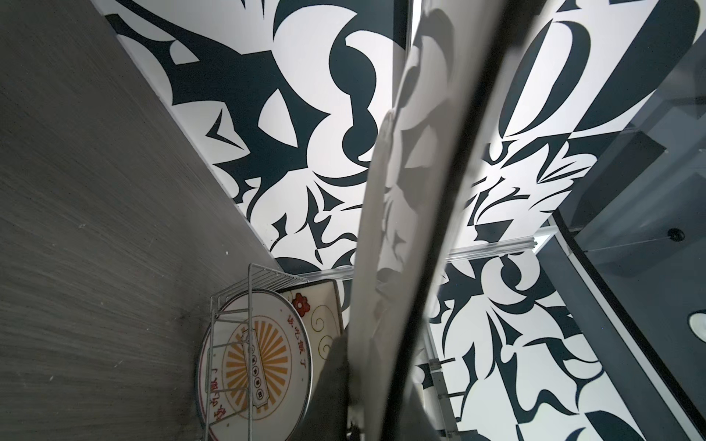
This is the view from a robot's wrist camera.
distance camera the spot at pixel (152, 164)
Somewhere near 33.8 cm.
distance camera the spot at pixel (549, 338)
Somewhere near 77.7 cm.
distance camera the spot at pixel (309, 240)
Somewhere near 77.6 cm.
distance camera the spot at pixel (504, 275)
Somewhere near 90.2 cm.
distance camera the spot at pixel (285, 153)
Somewhere near 52.5 cm.
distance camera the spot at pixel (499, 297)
Somewhere near 85.7 cm.
